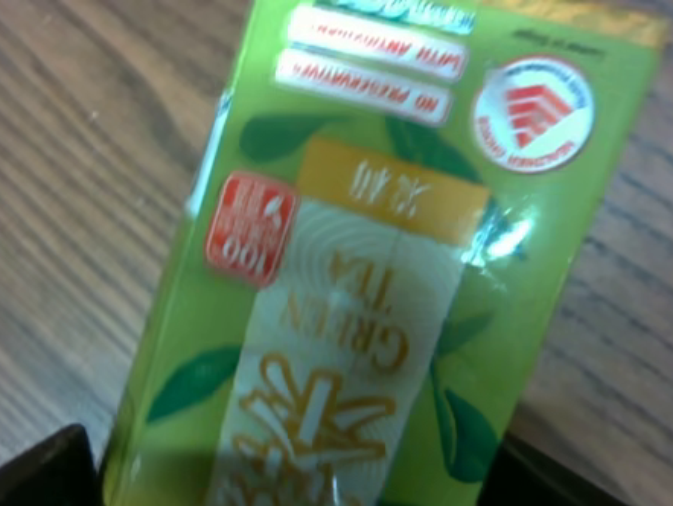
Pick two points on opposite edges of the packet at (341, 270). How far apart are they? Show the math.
Actual size ≈ 5.3 cm
Endpoints: (185, 219), (542, 337)
Size in pixels = √((542 - 185)² + (337 - 219)²) = 376 px
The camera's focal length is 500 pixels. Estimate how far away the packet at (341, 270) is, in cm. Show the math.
Distance from the camera = focal length · actual size / size in pixels = 500 · 5.3 / 376 = 7.0 cm
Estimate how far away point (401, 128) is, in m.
0.066
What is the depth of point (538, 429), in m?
0.105
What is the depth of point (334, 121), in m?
0.068
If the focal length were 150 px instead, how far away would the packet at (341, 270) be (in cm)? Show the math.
Distance from the camera = focal length · actual size / size in pixels = 150 · 5.3 / 376 = 2.1 cm
